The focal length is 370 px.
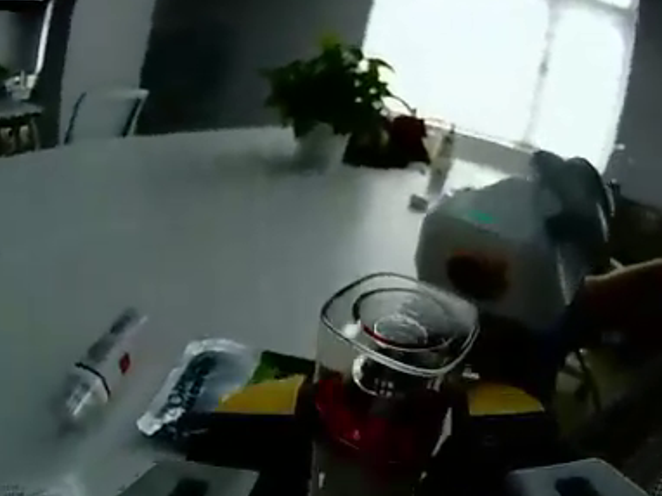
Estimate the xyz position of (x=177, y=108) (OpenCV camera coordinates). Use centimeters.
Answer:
(-132.5, -114.5, 275.8)

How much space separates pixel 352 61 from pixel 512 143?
4.664 ft

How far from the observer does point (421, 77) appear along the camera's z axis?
2064 millimetres

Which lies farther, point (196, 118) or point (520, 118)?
point (196, 118)

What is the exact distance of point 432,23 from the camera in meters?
1.924

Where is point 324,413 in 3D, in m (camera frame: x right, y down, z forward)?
(-0.003, 0.051, 0.105)

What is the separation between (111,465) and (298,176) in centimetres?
77.9

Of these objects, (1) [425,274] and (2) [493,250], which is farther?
(1) [425,274]

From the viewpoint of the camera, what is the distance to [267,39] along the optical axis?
7.581 ft

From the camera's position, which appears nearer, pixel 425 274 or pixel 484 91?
pixel 425 274

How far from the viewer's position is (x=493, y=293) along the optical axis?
13.4 cm

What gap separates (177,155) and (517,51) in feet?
6.541

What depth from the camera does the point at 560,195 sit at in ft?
0.411

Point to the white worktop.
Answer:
(38, 266)

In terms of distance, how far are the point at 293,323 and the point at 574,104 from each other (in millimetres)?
2231

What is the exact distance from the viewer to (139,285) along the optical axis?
0.359 metres

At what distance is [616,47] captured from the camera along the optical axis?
148.5 cm

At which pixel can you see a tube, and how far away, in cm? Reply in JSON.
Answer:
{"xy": [103, 368], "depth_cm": 21.6}

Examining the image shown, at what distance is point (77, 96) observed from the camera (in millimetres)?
1908
